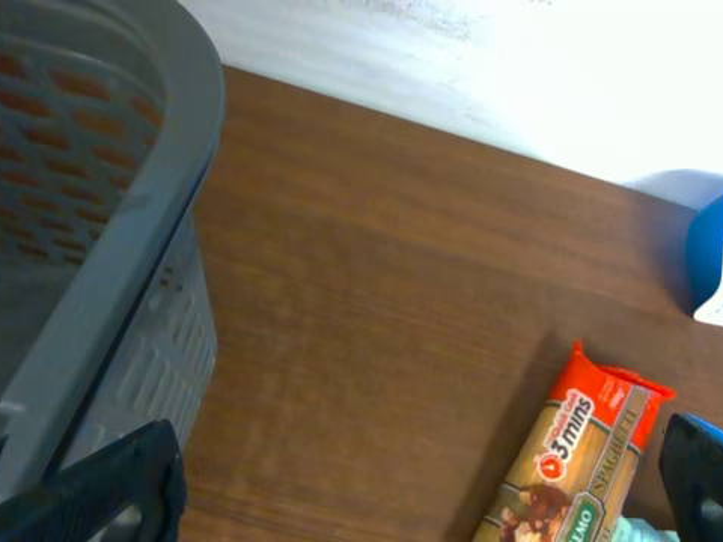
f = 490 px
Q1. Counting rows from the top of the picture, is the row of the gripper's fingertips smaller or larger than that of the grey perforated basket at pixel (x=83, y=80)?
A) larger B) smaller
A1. A

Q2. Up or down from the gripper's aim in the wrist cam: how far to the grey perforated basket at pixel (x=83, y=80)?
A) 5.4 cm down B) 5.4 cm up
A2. B

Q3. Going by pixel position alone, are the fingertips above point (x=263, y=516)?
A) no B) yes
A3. B

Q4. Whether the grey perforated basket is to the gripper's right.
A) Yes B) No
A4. B

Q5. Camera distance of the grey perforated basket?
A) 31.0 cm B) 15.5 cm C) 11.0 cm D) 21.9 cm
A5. D

